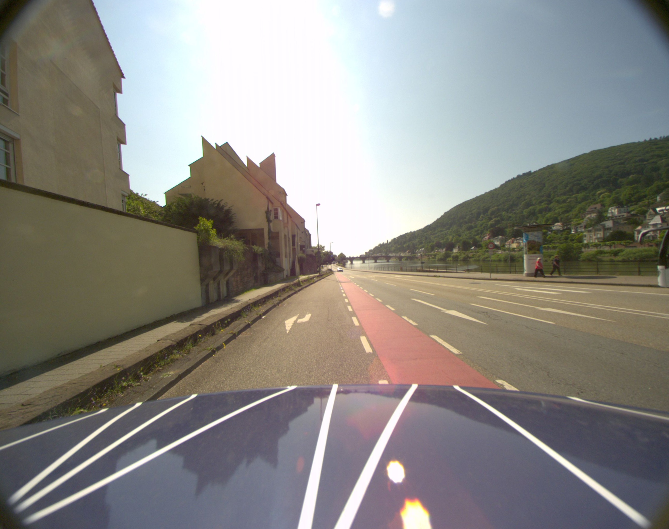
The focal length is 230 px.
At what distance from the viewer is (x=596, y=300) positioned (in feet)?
32.1

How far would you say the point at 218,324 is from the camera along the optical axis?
5.78 m

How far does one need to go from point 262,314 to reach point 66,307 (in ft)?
14.9

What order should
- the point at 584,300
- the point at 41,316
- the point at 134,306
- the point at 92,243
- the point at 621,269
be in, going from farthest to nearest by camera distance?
the point at 621,269 → the point at 584,300 → the point at 134,306 → the point at 92,243 → the point at 41,316

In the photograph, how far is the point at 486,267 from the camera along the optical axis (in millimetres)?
26637

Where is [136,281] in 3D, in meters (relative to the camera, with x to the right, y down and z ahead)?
(-5.05, 0.37, 5.97)

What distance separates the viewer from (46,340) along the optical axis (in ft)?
12.8

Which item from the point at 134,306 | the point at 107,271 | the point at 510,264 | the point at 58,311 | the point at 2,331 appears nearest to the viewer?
the point at 2,331

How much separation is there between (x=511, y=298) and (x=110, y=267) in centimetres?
1429

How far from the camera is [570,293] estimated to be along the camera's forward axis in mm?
12139

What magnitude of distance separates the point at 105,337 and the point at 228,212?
66.9 feet

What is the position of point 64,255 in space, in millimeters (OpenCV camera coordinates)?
(-4891, -210, 4240)

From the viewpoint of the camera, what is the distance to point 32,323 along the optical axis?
371cm

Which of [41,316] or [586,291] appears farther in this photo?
[586,291]

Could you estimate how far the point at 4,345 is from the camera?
3.36 m

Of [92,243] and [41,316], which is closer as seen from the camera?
[41,316]

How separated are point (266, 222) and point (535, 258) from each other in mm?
24819

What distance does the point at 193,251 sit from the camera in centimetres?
891

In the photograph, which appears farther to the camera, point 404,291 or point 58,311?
point 404,291

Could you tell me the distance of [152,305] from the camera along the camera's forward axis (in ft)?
21.3

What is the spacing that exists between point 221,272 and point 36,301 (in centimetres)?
659

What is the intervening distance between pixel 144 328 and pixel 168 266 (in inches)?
78.7

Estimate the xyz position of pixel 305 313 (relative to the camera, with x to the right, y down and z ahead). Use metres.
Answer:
(-1.10, 1.68, 8.48)
